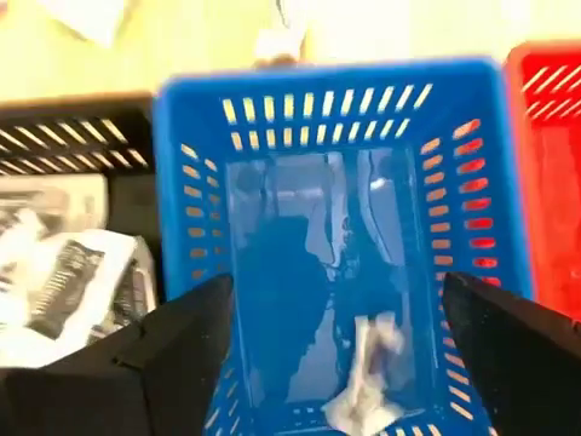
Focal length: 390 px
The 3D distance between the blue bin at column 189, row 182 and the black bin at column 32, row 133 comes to 5.6 cm.
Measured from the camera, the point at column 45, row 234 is 14.6 cm away.
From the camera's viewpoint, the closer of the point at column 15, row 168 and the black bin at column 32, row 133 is the black bin at column 32, row 133.
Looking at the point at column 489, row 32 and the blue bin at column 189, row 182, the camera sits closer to the blue bin at column 189, row 182.
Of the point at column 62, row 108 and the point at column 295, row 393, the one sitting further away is the point at column 295, row 393.
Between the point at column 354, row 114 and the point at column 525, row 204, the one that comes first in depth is the point at column 525, row 204.
